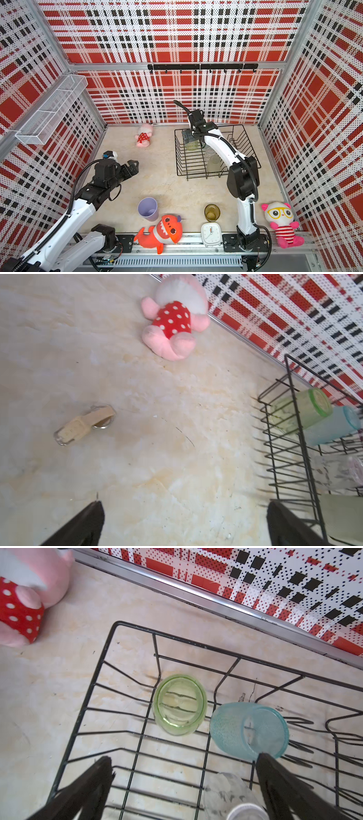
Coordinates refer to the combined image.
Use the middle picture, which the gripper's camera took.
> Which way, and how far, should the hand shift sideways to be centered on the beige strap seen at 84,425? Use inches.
left 4.8
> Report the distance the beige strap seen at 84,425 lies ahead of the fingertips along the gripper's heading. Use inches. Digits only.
4.9
